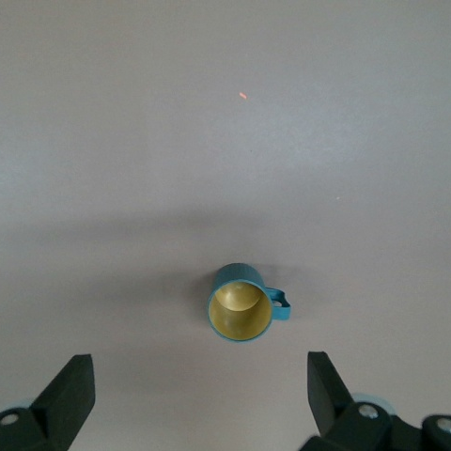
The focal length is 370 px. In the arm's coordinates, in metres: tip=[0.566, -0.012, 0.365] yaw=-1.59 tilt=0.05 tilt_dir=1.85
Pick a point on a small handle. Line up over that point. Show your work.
Small handle: at (282, 310)
Where the gripper would land: (228, 234)
Offset right in the picture: about 0.070 m
Offset up in the picture: about -0.084 m
Picture right, in the arm's axes = (cos(yaw), sin(yaw)) = (cos(-1.59), sin(-1.59)) = (-0.019, -1.000)
Picture up, in the arm's axes = (-sin(yaw), cos(yaw)) = (1.000, -0.019)
Move = offset right * picture right + offset up * picture up = 0.070 * (-0.019, -1.000) + (-0.084) * (1.000, -0.019) = (-0.085, -0.068) m
New position = tip + move = (0.566, -0.012) + (-0.085, -0.068) = (0.481, -0.080) m
Length of the move = sqrt((-0.085)^2 + (-0.068)^2) = 0.109 m
Lined up before the move (within 0.02 m)? 0.109 >= 0.02, so no
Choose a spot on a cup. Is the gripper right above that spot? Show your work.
Cup: at (244, 307)
Where the gripper would land: (228, 234)
Offset right in the picture: about 0.024 m
Offset up in the picture: about -0.109 m
Picture right, in the arm's axes = (cos(yaw), sin(yaw)) = (cos(-1.59), sin(-1.59)) = (-0.019, -1.000)
Picture up, in the arm's axes = (-sin(yaw), cos(yaw)) = (1.000, -0.019)
Move = offset right * picture right + offset up * picture up = 0.024 * (-0.019, -1.000) + (-0.109) * (1.000, -0.019) = (-0.109, -0.022) m
New position = tip + move = (0.566, -0.012) + (-0.109, -0.022) = (0.457, -0.034) m
Length of the move = sqrt((-0.109)^2 + (-0.022)^2) = 0.111 m
Lined up (within 0.02 m)? 0.111 >= 0.02, so no
